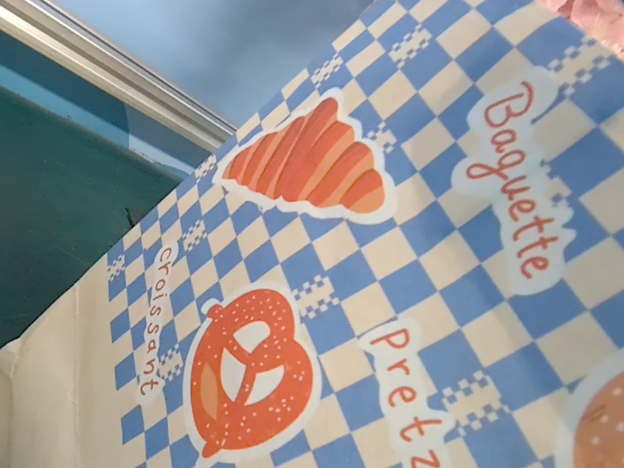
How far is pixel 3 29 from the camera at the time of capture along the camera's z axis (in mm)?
386

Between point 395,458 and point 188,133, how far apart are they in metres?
0.459

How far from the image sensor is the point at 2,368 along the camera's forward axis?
27.2 centimetres

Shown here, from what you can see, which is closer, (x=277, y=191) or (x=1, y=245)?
(x=277, y=191)

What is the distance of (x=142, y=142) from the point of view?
558mm

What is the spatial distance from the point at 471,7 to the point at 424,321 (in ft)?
0.308

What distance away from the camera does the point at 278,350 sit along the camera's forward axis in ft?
0.604

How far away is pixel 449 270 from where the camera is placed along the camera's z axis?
0.170 metres

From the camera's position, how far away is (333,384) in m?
0.171

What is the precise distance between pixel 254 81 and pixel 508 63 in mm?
484

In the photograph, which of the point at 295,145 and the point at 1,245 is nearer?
the point at 295,145

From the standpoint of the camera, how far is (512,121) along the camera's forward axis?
0.178 meters

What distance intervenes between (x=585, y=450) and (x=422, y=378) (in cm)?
3.5

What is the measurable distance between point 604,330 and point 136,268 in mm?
165

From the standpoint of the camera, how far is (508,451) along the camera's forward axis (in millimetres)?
146

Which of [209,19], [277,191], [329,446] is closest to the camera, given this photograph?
[329,446]

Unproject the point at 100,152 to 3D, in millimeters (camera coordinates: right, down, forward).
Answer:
(-191, -71, 498)

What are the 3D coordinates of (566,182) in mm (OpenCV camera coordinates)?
(57, -11, 164)

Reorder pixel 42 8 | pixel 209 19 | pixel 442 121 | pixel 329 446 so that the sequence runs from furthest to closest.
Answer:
pixel 209 19 → pixel 42 8 → pixel 442 121 → pixel 329 446

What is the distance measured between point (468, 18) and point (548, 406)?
11.1 cm

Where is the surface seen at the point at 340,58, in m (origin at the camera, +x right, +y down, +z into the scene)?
(0.007, -0.058, 0.225)

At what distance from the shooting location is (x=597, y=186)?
0.160m

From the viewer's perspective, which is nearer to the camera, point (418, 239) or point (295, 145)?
point (418, 239)
